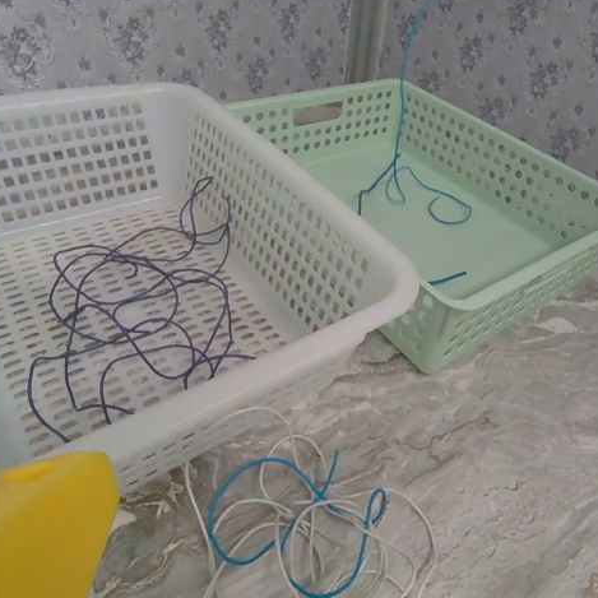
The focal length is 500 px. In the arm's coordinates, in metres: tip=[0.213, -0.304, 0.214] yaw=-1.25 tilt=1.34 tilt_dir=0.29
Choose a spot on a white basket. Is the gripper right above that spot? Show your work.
White basket: at (364, 260)
Going straight down, the gripper lands: below the picture
Error right in the picture: about 0.014 m
Error up in the picture: about 0.207 m
Picture right, in the arm's axes = (cos(yaw), sin(yaw)) = (cos(-1.25), sin(-1.25)) = (0.315, -0.949)
Picture up, in the arm's axes = (-sin(yaw), cos(yaw)) = (0.949, 0.315)
Move = error right * picture right + error up * picture up = 0.014 * (0.315, -0.949) + 0.207 * (0.949, 0.315) = (0.201, 0.052) m
New position = tip + move = (0.213, -0.304) + (0.201, 0.052) = (0.414, -0.252) m
Length of the move = sqrt(0.201^2 + 0.052^2) = 0.208 m
Lined up (within 0.02 m)? 0.208 >= 0.02, so no
